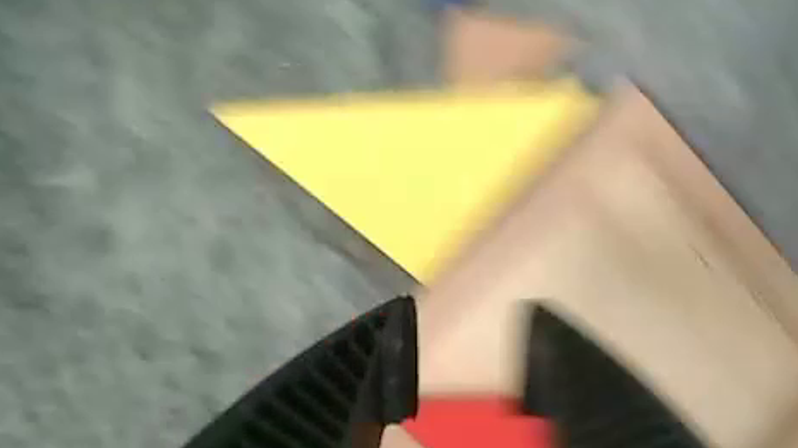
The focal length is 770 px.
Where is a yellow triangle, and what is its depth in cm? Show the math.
Position in the image: (417, 167)
Opposite edges: (403, 92), (416, 277)
Apparent size = sqrt((416 - 403)^2 + (277 - 92)^2) = 185 px
Physical size: about 5.1 cm
Distance from the camera = focal length * physical size / apparent size = 770 * 5.1 / 185 = 21.2 cm
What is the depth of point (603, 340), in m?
0.230
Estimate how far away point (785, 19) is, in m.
0.228
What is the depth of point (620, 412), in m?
0.102
